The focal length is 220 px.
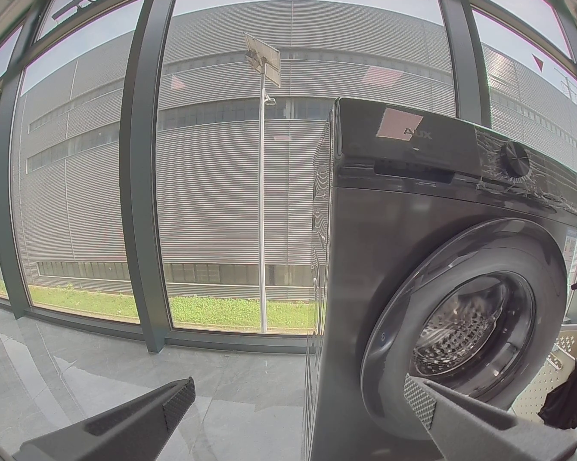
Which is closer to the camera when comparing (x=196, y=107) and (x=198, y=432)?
(x=198, y=432)

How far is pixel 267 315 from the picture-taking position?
1.020m

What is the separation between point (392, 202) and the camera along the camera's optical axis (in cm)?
28.1

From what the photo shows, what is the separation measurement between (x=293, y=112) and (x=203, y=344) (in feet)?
3.773

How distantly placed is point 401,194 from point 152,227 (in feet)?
3.396

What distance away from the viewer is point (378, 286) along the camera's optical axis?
29.7 centimetres

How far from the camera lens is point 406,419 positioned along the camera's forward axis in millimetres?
298

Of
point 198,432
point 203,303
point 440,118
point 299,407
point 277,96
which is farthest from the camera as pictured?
point 203,303

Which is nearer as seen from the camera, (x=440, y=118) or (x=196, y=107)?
(x=440, y=118)

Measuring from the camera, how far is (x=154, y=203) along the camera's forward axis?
97.0 cm

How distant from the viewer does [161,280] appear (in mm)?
1006

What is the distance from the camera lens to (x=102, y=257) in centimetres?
101.4

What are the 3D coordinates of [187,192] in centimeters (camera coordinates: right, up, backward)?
(-45.4, 18.1, -96.8)

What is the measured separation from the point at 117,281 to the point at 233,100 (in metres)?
1.085

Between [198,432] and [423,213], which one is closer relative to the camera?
[423,213]

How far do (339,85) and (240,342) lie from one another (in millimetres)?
1254

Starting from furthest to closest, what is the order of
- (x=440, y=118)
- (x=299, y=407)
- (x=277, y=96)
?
(x=277, y=96) > (x=299, y=407) > (x=440, y=118)

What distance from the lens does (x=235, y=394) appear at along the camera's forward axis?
0.693 meters

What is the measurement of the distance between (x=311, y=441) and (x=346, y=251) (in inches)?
17.08

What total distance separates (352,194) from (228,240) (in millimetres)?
788

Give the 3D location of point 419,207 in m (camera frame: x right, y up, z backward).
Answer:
(0.176, 0.036, -0.279)

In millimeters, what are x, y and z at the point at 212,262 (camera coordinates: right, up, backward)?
(-352, -141, -1004)

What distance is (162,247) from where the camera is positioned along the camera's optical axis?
1002 millimetres
